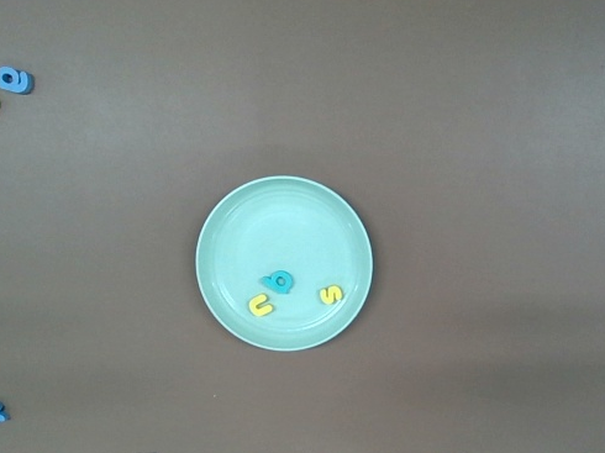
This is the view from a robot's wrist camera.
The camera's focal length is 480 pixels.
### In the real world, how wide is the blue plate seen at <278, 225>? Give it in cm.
Just about 19.8 centimetres.

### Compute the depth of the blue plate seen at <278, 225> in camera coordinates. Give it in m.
Close to 0.548 metres.

